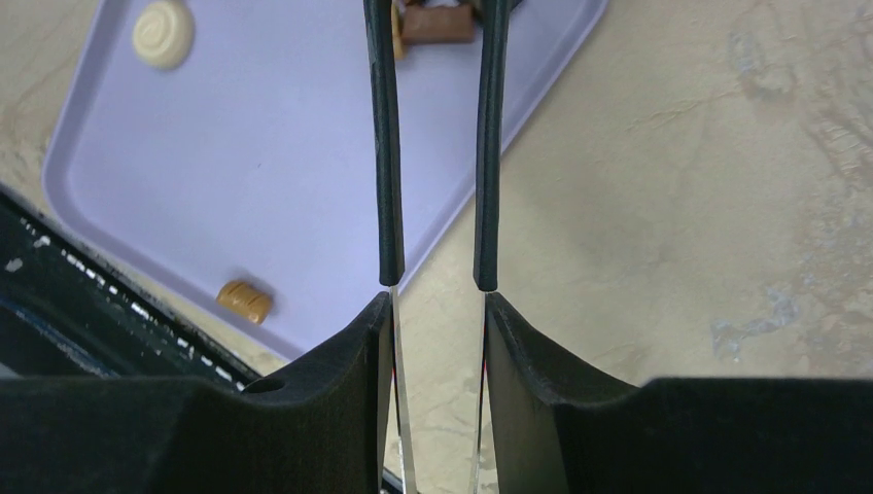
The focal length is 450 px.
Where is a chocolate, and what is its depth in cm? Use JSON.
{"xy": [434, 25], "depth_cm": 22.2}
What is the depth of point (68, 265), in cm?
29.9
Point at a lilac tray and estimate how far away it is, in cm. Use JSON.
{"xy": [210, 172], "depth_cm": 27.1}
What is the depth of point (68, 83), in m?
0.261
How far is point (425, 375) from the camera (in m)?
0.316
